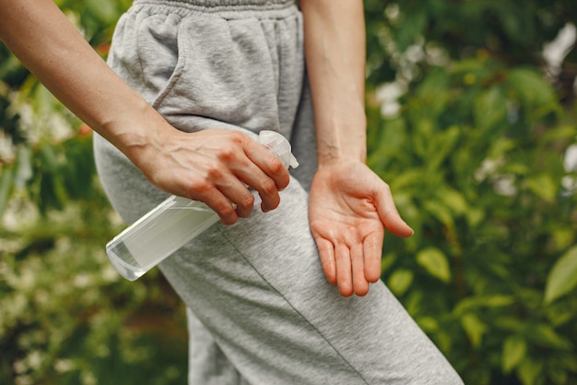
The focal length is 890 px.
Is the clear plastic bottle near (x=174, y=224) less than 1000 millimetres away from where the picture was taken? Yep.
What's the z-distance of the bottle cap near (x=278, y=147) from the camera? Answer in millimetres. 683
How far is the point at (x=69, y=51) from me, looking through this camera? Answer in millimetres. 636
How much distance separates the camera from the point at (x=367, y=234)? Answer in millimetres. 714
